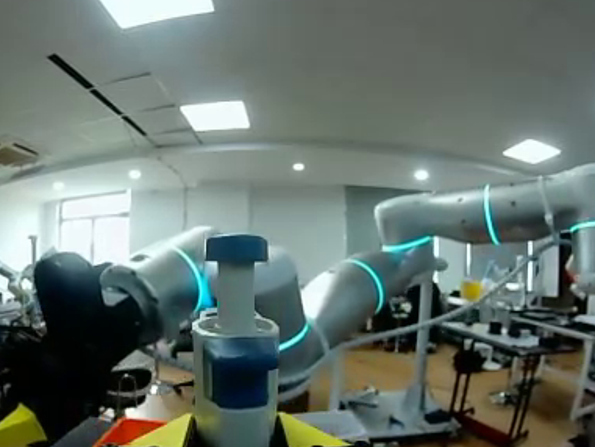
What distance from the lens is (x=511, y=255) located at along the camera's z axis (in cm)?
561.5

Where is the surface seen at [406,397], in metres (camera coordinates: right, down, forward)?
(0.892, 1.255, 2.187)

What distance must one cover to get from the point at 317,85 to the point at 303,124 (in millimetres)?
819

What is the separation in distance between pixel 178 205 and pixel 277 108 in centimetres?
291.1

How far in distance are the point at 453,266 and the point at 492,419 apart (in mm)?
3810

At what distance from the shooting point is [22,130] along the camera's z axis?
2466 millimetres

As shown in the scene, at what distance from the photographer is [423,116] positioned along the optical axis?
3.088 meters

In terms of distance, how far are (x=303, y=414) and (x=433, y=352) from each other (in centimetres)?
328.9

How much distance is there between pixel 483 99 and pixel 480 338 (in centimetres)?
200.4

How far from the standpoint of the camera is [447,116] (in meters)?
2.992

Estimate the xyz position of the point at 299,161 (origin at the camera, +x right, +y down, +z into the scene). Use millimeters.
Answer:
(40, -826, 4403)

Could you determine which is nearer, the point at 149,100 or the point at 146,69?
the point at 146,69

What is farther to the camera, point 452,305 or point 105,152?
point 452,305

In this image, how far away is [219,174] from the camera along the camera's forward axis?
4.852 metres

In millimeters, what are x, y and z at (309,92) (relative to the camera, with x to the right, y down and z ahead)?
(149, -1157, 2786)

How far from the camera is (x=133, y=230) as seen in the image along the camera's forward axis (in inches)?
202.66

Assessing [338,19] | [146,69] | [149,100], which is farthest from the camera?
[149,100]

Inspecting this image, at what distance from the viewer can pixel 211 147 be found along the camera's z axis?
3.763 m

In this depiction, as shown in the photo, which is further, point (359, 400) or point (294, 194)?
point (294, 194)

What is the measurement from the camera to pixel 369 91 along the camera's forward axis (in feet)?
8.911

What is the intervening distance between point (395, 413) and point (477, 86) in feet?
8.682

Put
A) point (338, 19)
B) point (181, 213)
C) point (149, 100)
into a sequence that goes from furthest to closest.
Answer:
point (181, 213)
point (149, 100)
point (338, 19)

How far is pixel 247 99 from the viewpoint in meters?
2.849
